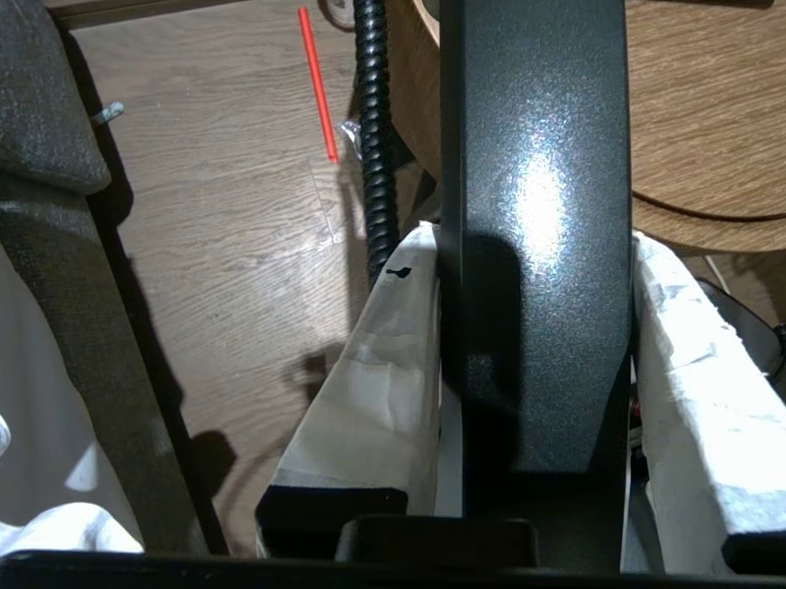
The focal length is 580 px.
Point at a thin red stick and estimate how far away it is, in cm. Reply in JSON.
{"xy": [318, 82], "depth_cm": 84.6}
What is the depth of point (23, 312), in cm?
43.1
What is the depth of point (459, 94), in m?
0.099
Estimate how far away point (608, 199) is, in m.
0.101
